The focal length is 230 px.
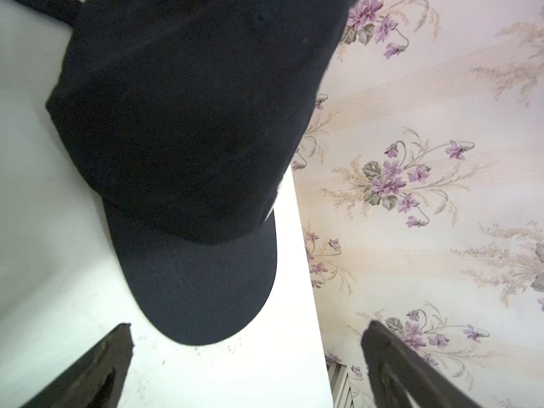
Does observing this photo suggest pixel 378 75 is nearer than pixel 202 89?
No

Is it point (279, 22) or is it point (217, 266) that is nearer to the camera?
point (279, 22)

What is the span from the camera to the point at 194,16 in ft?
0.27

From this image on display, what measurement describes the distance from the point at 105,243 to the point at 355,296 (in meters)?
0.40

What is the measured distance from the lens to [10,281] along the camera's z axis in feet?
0.30

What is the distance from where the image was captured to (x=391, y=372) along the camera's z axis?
3.25 inches

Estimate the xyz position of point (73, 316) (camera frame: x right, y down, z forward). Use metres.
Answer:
(-0.101, 0.053, 0.110)

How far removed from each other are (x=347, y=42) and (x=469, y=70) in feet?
0.47

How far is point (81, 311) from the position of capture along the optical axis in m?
0.11

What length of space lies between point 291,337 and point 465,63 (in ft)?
1.17

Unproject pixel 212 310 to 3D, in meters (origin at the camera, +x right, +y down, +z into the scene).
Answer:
(-0.047, 0.077, 0.179)

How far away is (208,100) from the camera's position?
8.8cm

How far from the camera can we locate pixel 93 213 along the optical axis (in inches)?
4.73

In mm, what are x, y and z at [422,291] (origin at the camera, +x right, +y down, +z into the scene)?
(216, 119, 367)

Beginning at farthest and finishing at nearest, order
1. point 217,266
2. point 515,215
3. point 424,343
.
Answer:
point 424,343, point 515,215, point 217,266

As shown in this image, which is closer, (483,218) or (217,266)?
(217,266)

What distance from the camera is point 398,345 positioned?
83mm

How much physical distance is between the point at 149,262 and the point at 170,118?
8.8cm

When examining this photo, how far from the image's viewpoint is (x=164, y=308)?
5.84 inches

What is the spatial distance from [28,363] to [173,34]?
146 mm

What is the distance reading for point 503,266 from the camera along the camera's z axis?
31.6 centimetres

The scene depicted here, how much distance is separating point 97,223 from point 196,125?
83 mm

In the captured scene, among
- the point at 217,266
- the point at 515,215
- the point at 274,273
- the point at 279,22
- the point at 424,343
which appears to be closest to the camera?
the point at 279,22
